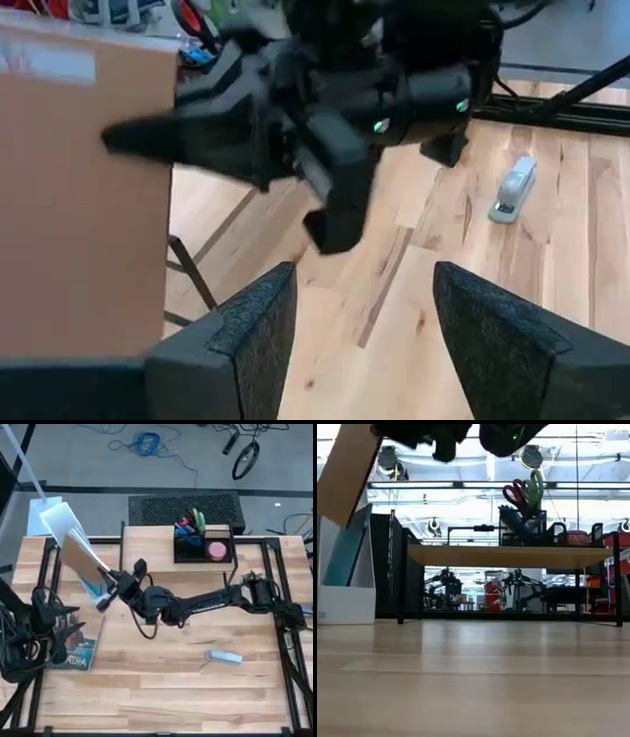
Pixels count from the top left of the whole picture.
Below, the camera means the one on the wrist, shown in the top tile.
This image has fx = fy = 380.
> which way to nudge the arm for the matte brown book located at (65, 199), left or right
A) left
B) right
A)
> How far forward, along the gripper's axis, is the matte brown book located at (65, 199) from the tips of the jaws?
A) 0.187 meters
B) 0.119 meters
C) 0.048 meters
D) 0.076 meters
D)
